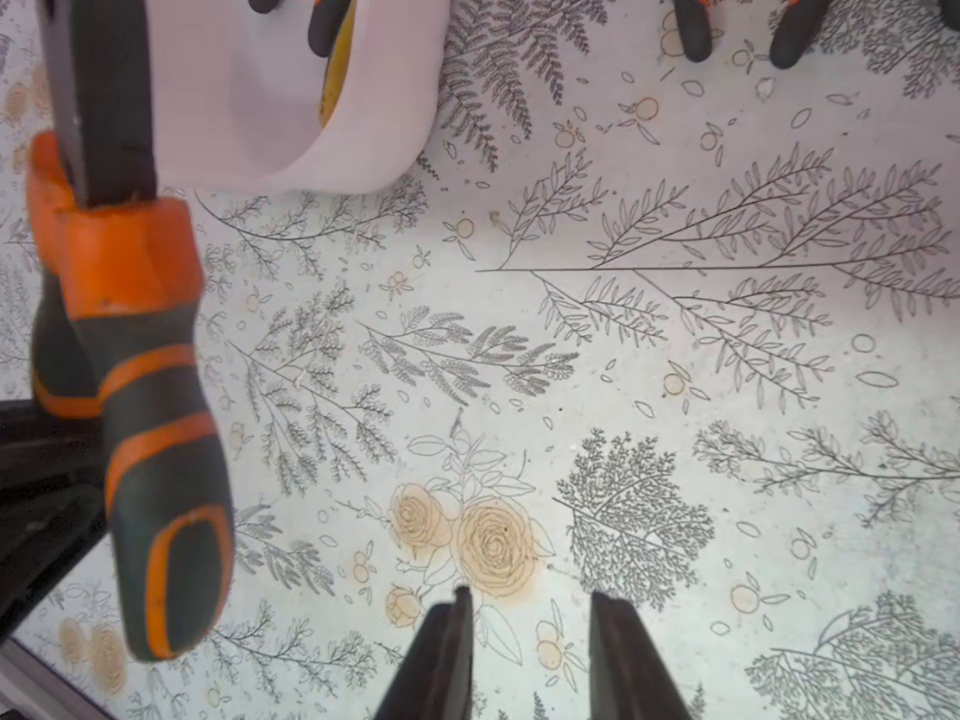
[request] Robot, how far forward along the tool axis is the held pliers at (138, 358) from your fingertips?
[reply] Still 0.6 in.
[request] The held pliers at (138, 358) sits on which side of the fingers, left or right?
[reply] Going by the photo, left.
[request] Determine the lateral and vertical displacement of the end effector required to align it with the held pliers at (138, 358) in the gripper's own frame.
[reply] You'd move 2.4 in to the left and 1.6 in up.
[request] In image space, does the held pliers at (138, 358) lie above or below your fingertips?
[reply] The held pliers at (138, 358) appears above the fingertips in the picture.
